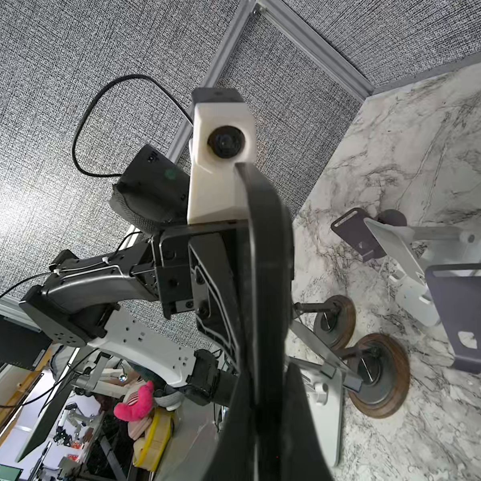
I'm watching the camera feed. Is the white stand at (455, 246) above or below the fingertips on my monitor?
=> Above
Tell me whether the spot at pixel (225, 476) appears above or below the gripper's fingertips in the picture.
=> Below
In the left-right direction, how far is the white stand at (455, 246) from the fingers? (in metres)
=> Right by 0.237 m
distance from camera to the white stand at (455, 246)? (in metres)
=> 0.319 m
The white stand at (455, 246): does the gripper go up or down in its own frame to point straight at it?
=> Down
